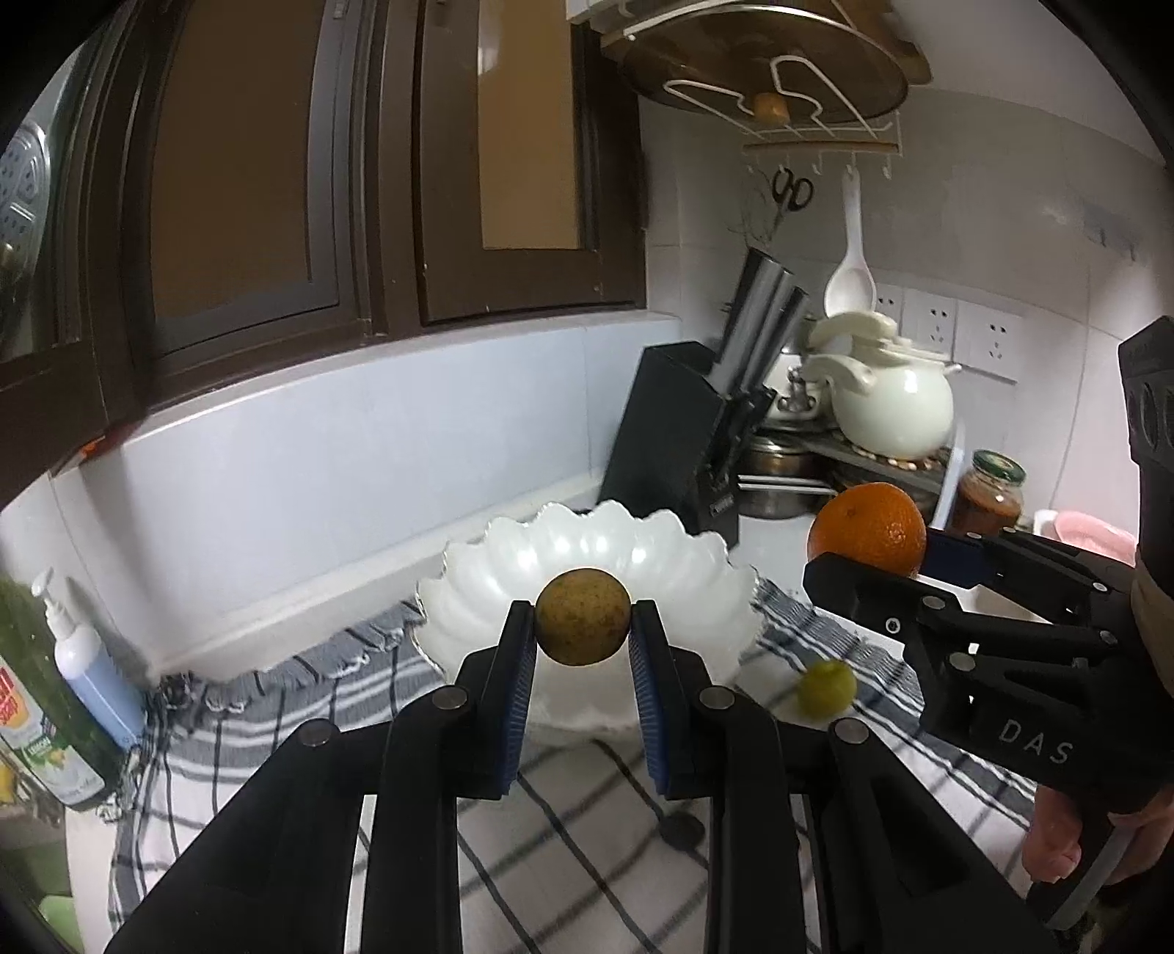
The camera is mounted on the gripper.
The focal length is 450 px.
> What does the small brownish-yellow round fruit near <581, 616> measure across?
About 2.5 cm
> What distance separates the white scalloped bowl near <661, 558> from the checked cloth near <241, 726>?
About 43.7 cm
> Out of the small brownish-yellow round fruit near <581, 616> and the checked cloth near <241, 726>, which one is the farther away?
The checked cloth
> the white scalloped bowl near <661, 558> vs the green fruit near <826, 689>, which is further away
The white scalloped bowl
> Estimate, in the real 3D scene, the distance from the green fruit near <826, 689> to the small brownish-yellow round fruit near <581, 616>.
About 27.3 cm
